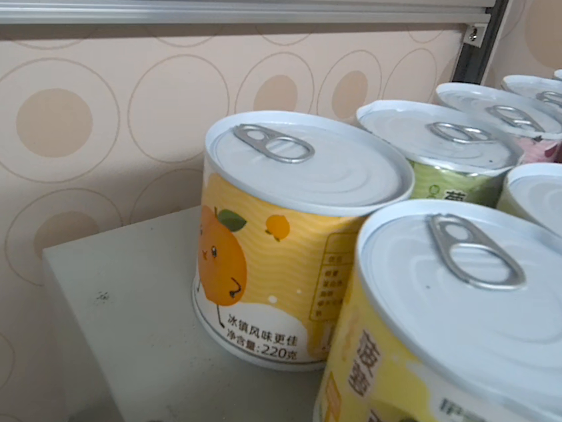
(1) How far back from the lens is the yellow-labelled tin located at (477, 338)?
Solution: 98 mm
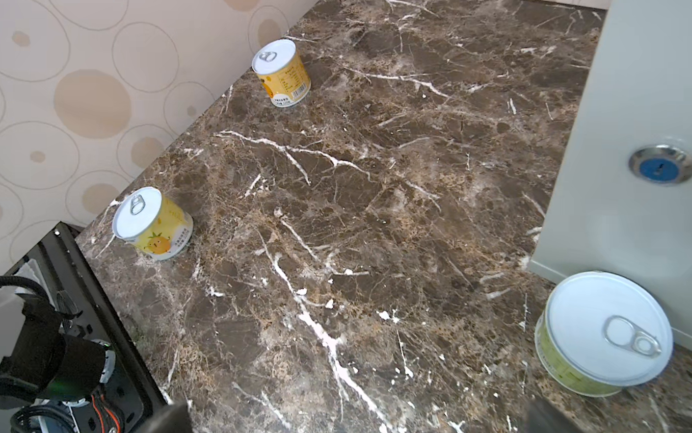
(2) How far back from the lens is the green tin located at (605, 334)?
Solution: 233 mm
